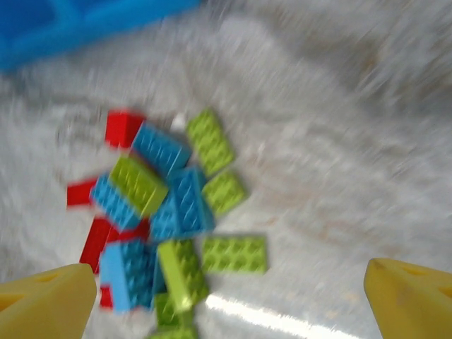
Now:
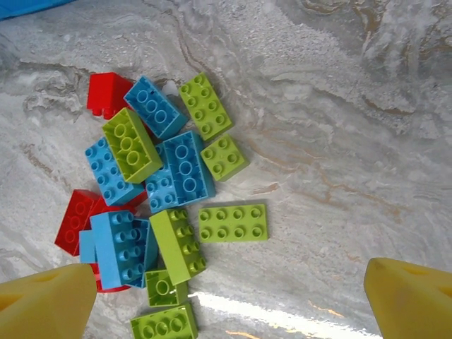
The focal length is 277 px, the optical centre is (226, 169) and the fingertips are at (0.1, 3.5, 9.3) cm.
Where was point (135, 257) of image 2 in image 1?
[145, 282]
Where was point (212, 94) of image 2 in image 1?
[215, 130]
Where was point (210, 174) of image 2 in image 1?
[211, 208]
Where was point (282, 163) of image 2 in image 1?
[281, 197]
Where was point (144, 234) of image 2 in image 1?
[153, 261]
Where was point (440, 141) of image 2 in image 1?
[439, 182]
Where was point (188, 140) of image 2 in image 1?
[192, 176]
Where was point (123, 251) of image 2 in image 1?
[133, 276]
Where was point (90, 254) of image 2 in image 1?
[107, 275]
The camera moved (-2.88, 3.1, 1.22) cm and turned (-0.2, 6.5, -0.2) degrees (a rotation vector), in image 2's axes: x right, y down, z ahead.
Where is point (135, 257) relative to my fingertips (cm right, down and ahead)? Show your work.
Same point in image 1: (145, 282)
Lens distortion: small
With the camera's turn undone = (145, 282) rotated by (0.2, -6.5, 0.2) degrees = (109, 285)
Parallax in y = 285 − 257 = 28 px
Pixels from centre = 285 − 169 = 116 px
Depth = (focal length × move down − pixels from centre × move ahead) / parallax = (277 × 3.1 − 116 × 1.22) / 28 = (858.7 − 141.52) / 28 = 717.18 / 28 = 25.6 cm
Right of the camera = (x − centre x) × depth / focal length = (135 − 226) × 25.6 / 277 = -8.4 cm
Down from the camera = (y − centre y) × depth / focal length = (257 − 169) × 25.6 / 277 = 8.1 cm
Offset = (right, down, depth) − fingertips = (-8.4, 8.1, 25.6) − (0.1, 3.5, 9.3) = (-8.5, 4.6, 16.3) cm
Is that point where the fingertips would close? no
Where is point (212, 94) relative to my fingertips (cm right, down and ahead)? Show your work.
Same point in image 1: (215, 130)
Lens distortion: small
With the camera's turn undone = (215, 130) rotated by (0.2, -6.5, 0.2) degrees = (183, 128)
Parallax in y = 128 − 94 = 34 px
Pixels from centre = 128 − 169 = -41 px
Depth = (focal length × move down − pixels from centre × move ahead) / parallax = (277 × 3.1 − (-41) × 1.22) / 34 = (858.7 − (-50.02)) / 34 = 908.72 / 34 = 26.7 cm
Right of the camera = (x − centre x) × depth / focal length = (212 − 226) × 26.7 / 277 = -1.3 cm
Down from the camera = (y − centre y) × depth / focal length = (94 − 169) × 26.7 / 277 = -7.2 cm
Offset = (right, down, depth) − fingertips = (-1.3, -7.2, 26.7) − (0.1, 3.5, 9.3) = (-1.4, -10.7, 17.4) cm
Is that point where the fingertips would close? no
